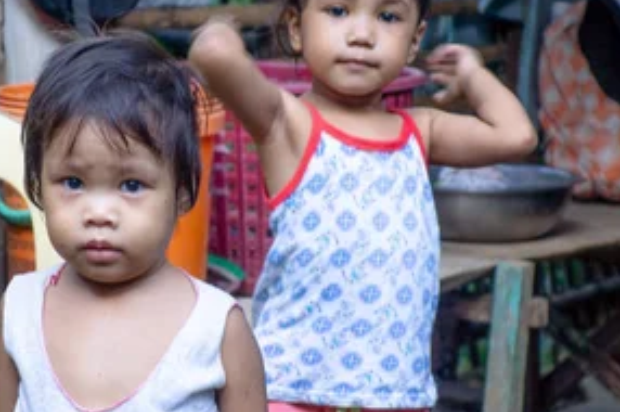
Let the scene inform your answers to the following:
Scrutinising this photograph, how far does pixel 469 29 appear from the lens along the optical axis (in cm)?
541

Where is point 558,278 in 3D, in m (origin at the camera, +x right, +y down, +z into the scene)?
(0.93, 0.27, 6.34)

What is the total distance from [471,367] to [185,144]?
14.1 feet

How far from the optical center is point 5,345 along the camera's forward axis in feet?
6.90

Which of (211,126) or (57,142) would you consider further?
(211,126)

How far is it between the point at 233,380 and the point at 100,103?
38cm

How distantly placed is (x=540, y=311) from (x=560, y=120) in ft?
3.74

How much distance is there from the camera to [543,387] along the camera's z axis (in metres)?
5.45

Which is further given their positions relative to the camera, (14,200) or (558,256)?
(558,256)

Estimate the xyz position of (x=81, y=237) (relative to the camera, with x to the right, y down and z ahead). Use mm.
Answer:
(-275, 38, 2002)

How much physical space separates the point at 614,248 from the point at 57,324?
2841mm

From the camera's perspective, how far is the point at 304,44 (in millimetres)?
2655

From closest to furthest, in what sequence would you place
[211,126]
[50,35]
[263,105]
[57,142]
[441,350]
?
1. [57,142]
2. [263,105]
3. [211,126]
4. [50,35]
5. [441,350]

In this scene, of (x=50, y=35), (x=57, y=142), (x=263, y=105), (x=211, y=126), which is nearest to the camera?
(x=57, y=142)

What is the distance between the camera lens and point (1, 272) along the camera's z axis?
385cm

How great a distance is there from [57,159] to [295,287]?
74 cm

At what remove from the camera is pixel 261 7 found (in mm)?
4481

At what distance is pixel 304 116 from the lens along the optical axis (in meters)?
2.65

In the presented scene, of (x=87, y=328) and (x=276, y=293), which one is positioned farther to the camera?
(x=276, y=293)

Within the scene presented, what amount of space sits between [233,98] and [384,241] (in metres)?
0.34

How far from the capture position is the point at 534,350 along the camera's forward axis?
16.8 feet

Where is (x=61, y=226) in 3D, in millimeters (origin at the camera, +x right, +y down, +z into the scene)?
(-301, 25, 2012)

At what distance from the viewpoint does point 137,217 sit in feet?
6.62
